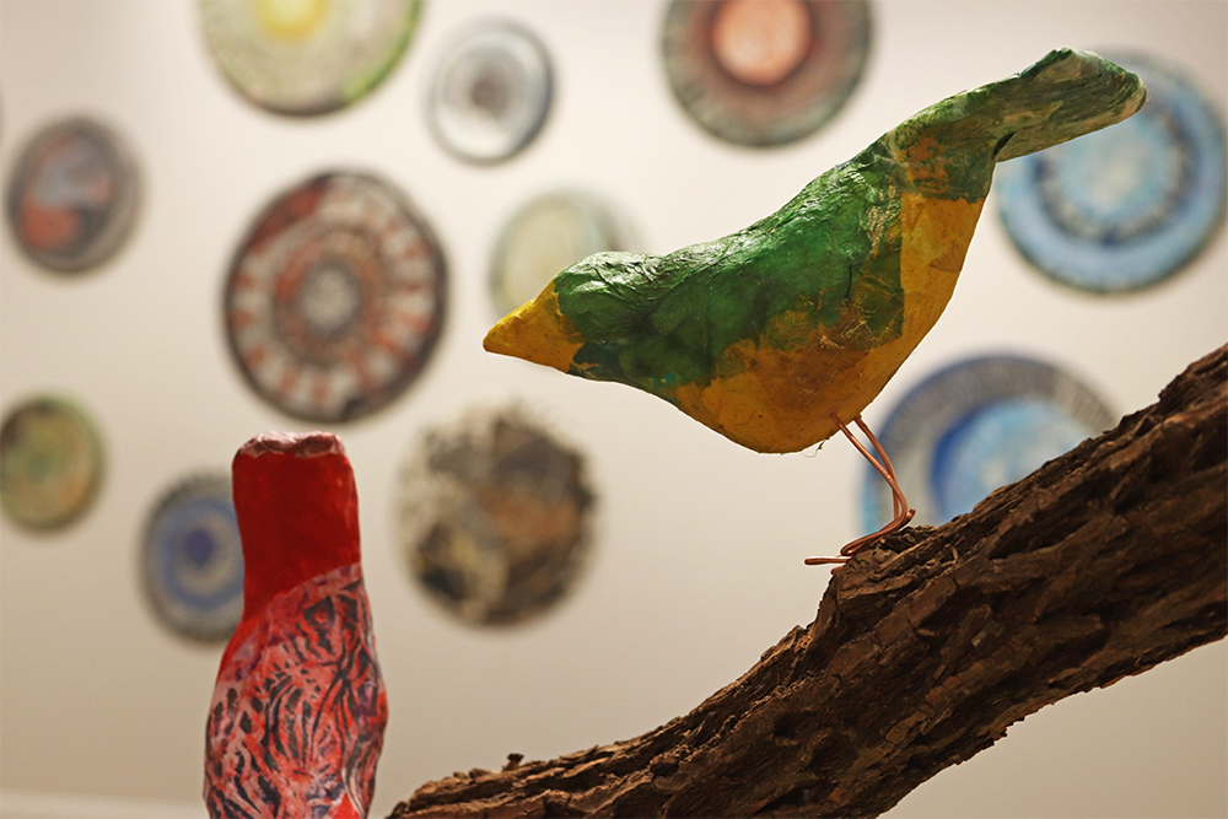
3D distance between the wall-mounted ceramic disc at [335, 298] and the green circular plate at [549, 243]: 0.9 ft
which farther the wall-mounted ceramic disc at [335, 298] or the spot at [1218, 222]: The wall-mounted ceramic disc at [335, 298]
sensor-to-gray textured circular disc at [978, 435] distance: 4.4 ft
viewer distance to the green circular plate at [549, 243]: 4.7 ft
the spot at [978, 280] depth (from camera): 4.4 ft
